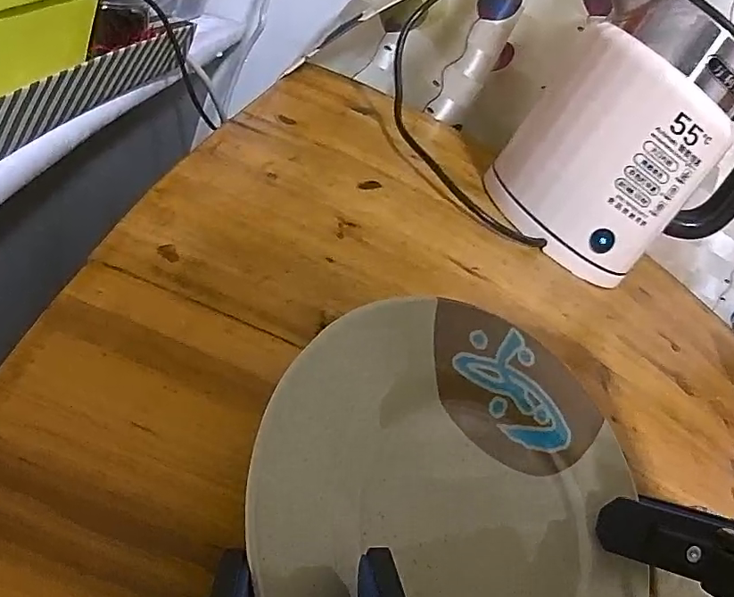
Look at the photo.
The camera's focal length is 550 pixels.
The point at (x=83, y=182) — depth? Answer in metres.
0.335 metres.
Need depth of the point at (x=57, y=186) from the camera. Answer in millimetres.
297 millimetres.
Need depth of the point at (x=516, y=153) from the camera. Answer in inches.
16.2 inches.
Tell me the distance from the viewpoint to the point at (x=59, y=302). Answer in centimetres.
17.9 centimetres.
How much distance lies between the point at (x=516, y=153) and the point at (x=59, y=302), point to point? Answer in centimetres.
34.6 centimetres.
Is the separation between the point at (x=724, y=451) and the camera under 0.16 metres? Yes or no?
No.
